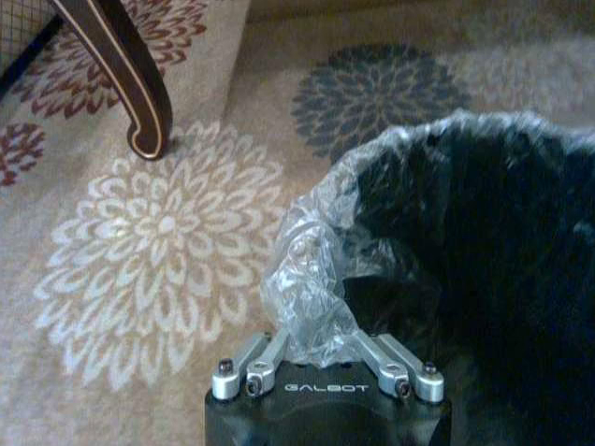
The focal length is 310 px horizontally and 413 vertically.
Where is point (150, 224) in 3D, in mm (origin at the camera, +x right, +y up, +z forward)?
(-263, -2, 545)

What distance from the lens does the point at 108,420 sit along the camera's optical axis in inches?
15.17

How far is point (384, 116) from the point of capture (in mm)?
609

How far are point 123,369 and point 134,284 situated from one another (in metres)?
0.10

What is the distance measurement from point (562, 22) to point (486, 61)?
0.21 metres

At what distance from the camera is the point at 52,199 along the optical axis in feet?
2.01

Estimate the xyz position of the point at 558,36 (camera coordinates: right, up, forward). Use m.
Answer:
(0.578, 0.308, 0.661)

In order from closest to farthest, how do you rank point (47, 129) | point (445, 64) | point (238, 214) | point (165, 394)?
point (165, 394), point (238, 214), point (445, 64), point (47, 129)

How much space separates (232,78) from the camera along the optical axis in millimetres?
747

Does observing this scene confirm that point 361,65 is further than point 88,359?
Yes

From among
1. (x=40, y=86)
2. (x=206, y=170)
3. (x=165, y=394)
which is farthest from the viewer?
(x=40, y=86)

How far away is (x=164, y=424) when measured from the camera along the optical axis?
0.37m

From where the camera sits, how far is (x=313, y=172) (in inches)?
22.01

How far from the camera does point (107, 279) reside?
1.632ft

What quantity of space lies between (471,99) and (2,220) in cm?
94.4

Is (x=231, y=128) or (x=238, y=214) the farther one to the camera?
(x=231, y=128)

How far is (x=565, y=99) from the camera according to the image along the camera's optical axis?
0.57 metres

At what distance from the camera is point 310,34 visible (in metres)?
0.80

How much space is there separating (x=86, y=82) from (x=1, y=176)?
10.62 inches

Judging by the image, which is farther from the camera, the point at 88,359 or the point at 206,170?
the point at 206,170

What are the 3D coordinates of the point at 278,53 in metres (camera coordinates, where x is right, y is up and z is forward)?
(-0.048, 0.322, 0.772)

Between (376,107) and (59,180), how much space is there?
2.203 feet

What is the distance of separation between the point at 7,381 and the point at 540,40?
1084mm
